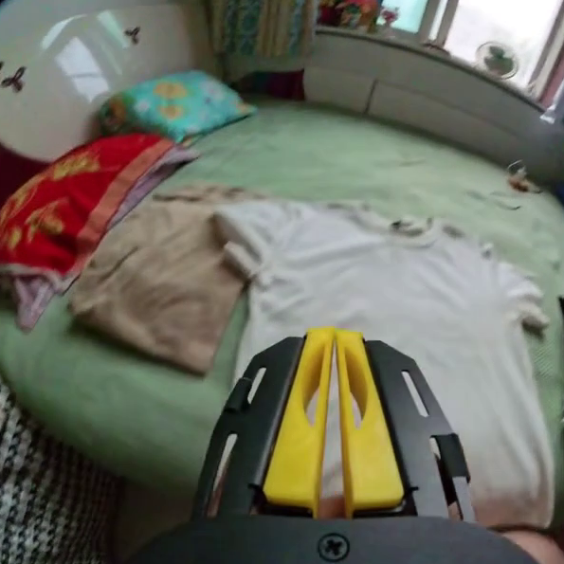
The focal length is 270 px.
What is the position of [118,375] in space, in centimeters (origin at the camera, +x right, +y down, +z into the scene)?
(-26.0, 12.6, 36.0)

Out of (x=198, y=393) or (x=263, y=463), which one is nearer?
(x=263, y=463)

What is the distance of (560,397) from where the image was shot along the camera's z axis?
278mm

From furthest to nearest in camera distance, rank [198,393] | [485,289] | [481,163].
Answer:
1. [481,163]
2. [485,289]
3. [198,393]

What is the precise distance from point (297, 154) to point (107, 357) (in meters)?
0.773

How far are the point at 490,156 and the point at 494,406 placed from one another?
1701mm

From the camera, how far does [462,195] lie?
0.781m

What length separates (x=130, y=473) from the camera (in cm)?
30.5

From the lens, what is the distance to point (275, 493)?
5.3cm

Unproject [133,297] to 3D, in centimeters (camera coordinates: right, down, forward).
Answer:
(-24.4, 1.4, 41.0)

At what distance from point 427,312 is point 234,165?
26.63 inches

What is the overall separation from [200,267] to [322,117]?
1.171 meters

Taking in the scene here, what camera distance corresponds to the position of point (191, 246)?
473 mm

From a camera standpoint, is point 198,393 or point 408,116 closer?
point 198,393

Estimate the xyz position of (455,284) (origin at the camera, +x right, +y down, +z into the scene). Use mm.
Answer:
(342, -9, 460)

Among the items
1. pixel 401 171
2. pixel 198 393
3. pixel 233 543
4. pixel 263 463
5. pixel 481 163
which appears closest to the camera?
pixel 233 543

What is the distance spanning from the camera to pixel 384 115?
54.98 inches

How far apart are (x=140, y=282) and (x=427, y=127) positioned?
1.705 meters

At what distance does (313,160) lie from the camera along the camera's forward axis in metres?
0.817

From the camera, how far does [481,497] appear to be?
21.0 cm

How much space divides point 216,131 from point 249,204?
2.275ft

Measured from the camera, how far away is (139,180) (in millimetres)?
669

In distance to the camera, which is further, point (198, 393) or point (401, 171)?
point (401, 171)
